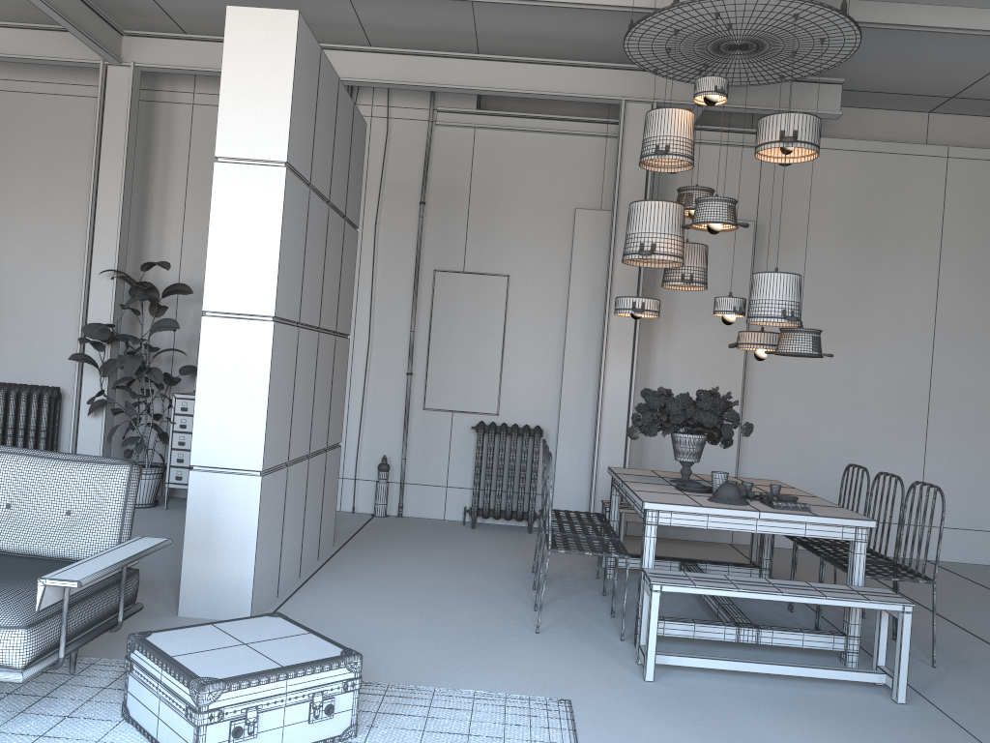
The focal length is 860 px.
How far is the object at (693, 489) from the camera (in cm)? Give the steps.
Edge pixels: (676, 487), (711, 490)
True size ≈ 21.4 cm
Size in the image = √((711 - 676)² + (490 - 487)²) = 35 px
Distance = focal length × true size / size in the image = 860 × 21.4 / 35 = 525.8 cm
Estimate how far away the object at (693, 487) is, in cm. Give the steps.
Edge pixels: (675, 486), (711, 489)
True size ≈ 22.2 cm
Size in the image = √((711 - 675)² + (489 - 486)²) = 36 px
Distance = focal length × true size / size in the image = 860 × 22.2 / 36 = 530.3 cm
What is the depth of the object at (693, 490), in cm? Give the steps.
Edge pixels: (676, 488), (711, 490)
True size ≈ 21.5 cm
Size in the image = √((711 - 676)² + (490 - 488)²) = 35 px
Distance = focal length × true size / size in the image = 860 × 21.5 / 35 = 528.3 cm
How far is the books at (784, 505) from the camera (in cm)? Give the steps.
Edge pixels: (759, 502), (810, 508)
True size ≈ 28.9 cm
Size in the image = √((810 - 759)² + (508 - 502)²) = 51 px
Distance = focal length × true size / size in the image = 860 × 28.9 / 51 = 487.3 cm
